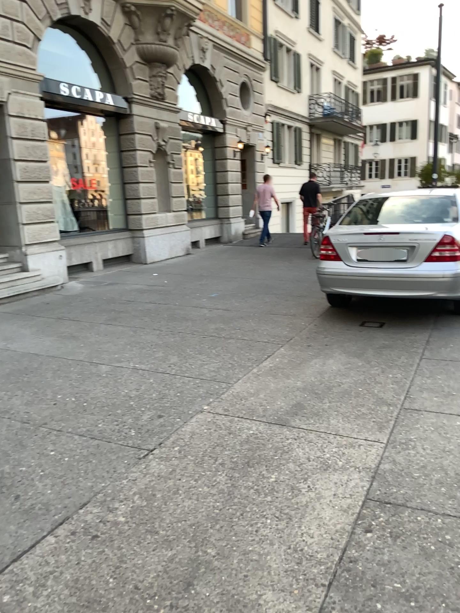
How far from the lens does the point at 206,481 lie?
264 cm

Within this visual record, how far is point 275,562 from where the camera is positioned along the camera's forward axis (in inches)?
80.8

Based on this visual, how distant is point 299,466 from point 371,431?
2.00ft

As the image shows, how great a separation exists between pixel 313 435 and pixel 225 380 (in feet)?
3.69

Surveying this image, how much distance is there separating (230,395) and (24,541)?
1798mm

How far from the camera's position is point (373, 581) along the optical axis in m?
1.93

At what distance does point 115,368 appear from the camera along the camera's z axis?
436 centimetres

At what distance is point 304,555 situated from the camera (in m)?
2.08

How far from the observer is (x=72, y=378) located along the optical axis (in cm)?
416

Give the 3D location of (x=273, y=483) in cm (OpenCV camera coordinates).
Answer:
(21, 91, 259)

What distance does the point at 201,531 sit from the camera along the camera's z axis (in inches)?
89.0

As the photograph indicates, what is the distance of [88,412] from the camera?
11.6ft

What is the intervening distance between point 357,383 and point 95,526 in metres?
2.25

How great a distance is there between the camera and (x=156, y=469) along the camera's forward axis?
2.77 m

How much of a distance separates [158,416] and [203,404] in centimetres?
35

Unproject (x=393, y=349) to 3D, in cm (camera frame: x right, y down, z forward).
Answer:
(146, 40, 459)

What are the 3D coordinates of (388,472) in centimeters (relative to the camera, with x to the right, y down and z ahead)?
(81, 86, 263)

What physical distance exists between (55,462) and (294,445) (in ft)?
4.50
